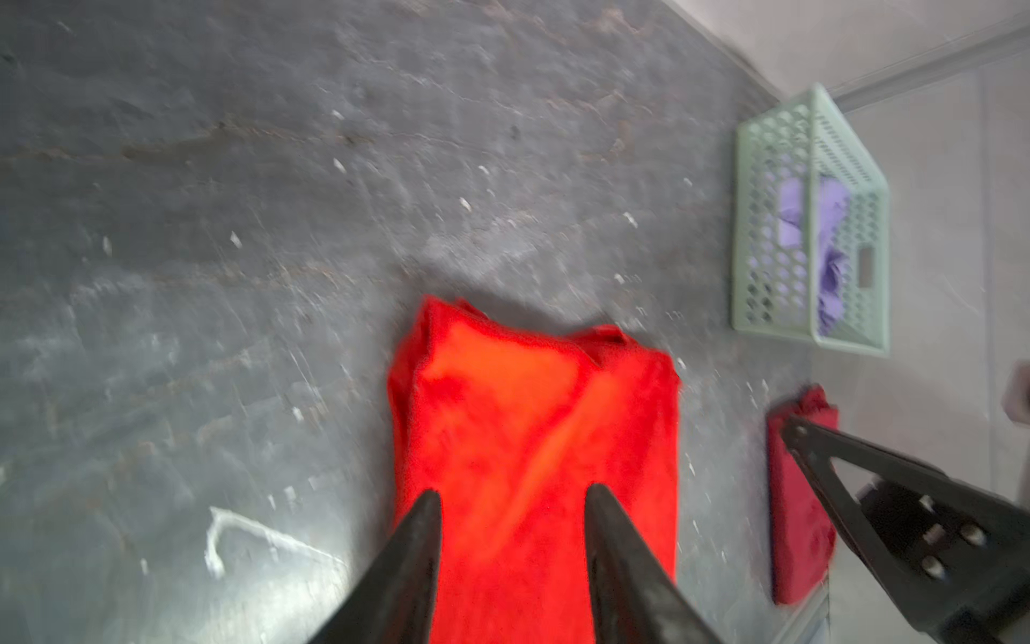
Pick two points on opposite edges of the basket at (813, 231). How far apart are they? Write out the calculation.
True size ~ 24.6 cm
Edge pixels: (810, 342), (816, 84)
Size in pixels = sqrt((816 - 810)**2 + (342 - 84)**2) = 258 px
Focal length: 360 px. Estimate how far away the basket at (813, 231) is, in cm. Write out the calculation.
Depth = focal length * true size / size in pixels = 360 * 24.6 / 258 = 34.3 cm
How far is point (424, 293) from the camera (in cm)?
21.0
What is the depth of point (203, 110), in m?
0.155
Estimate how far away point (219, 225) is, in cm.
15.7
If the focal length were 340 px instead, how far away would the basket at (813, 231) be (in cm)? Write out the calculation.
Depth = focal length * true size / size in pixels = 340 * 24.6 / 258 = 32.4 cm
